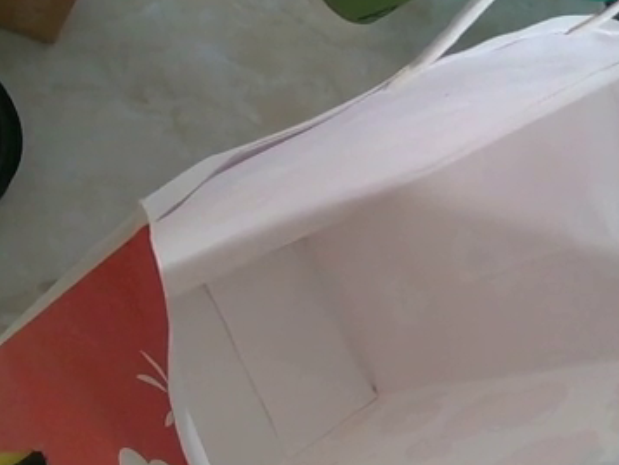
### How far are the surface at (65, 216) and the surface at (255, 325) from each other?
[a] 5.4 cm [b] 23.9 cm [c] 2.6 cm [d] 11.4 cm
d

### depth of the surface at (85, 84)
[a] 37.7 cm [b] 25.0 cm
a

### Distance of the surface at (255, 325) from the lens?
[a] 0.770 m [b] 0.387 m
b

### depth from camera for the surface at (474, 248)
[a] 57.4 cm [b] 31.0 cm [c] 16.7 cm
b

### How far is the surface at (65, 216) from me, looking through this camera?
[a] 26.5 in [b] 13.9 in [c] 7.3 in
b

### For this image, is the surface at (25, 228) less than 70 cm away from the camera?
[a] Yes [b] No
a

